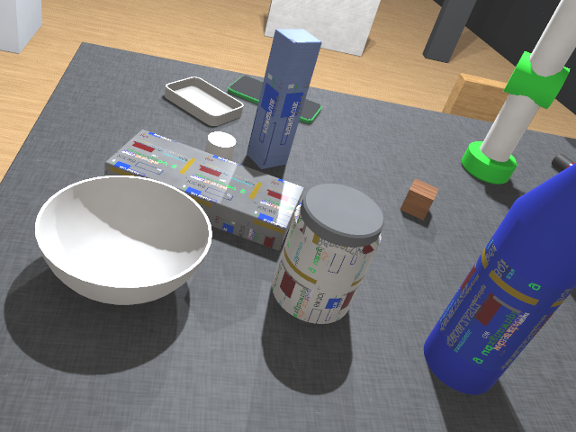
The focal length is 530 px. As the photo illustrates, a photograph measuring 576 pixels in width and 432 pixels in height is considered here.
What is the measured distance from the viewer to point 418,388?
498 millimetres

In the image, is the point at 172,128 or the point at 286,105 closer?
the point at 286,105

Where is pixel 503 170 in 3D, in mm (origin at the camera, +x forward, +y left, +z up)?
(835, -342, 72)

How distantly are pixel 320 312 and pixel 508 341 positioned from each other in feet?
0.555

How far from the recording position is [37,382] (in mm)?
412

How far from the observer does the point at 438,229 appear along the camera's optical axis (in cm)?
71.5

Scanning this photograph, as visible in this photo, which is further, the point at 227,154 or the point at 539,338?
the point at 227,154

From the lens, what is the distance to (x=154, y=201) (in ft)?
1.805

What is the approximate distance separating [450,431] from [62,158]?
0.519 m

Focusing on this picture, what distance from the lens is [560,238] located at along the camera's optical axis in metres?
0.395

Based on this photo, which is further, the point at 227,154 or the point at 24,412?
the point at 227,154

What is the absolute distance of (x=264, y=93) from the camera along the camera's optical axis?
0.678 metres

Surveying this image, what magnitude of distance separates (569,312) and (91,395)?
55.0cm

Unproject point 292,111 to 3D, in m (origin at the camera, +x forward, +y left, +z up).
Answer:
(0.685, -0.006, 0.137)

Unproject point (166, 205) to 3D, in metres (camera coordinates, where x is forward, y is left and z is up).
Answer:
(0.549, 0.127, 0.011)

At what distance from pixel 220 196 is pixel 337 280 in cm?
18.4

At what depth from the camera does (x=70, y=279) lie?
16.83 inches

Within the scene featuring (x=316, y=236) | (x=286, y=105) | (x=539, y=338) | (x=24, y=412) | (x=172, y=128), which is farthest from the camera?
(x=172, y=128)

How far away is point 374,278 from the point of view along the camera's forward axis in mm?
604

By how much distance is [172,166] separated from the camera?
61.7cm

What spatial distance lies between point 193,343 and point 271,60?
0.361m

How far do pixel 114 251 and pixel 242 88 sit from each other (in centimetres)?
44.1

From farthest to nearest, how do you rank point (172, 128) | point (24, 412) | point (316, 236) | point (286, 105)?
point (172, 128) > point (286, 105) > point (316, 236) > point (24, 412)
